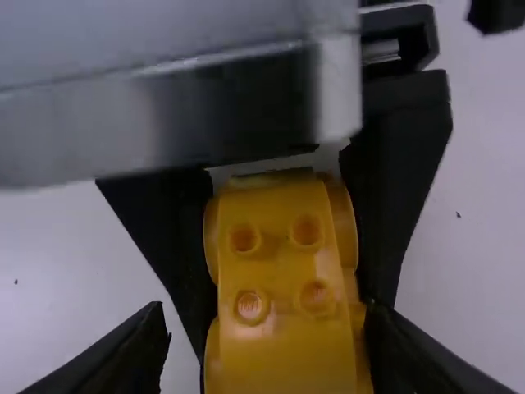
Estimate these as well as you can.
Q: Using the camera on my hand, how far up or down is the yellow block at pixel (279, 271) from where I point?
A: 0.7 inches up.
